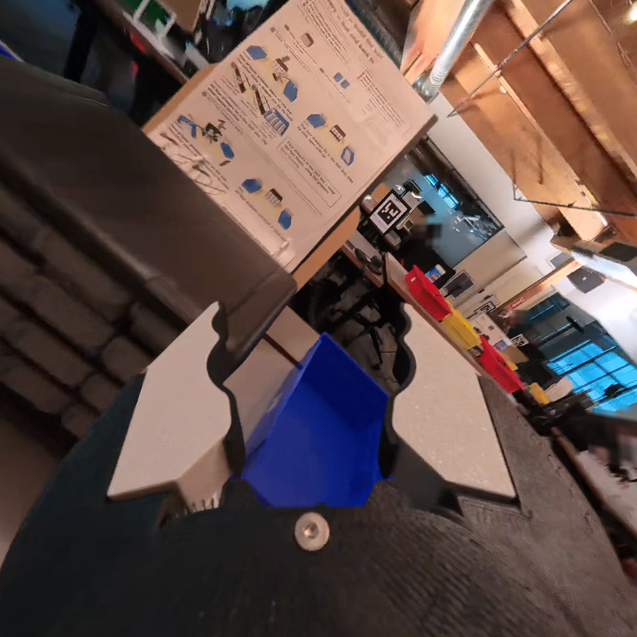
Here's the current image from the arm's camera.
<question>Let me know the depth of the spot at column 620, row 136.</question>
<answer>328.2 cm</answer>
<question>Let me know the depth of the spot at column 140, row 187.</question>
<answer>21.4 cm</answer>
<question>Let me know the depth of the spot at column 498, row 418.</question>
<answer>7.5 cm</answer>
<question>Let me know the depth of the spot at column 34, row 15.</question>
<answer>243.1 cm</answer>
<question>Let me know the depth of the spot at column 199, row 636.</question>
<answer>3.7 cm</answer>
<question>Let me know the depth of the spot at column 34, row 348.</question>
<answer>20.3 cm</answer>
